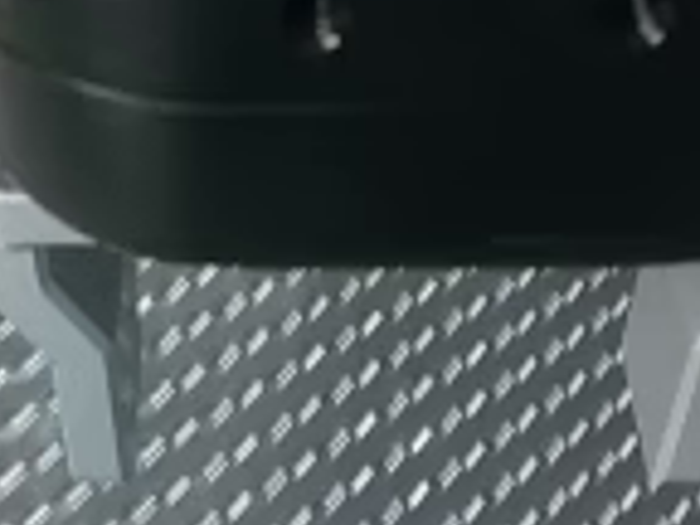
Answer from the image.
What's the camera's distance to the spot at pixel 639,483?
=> 51.2 centimetres.
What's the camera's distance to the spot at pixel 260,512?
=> 44.4 centimetres.
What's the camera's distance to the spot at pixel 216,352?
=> 47.0 centimetres.
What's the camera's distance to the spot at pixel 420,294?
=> 51.8 centimetres.
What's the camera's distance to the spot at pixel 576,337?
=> 53.6 centimetres.
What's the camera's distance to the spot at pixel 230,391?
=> 46.4 centimetres.
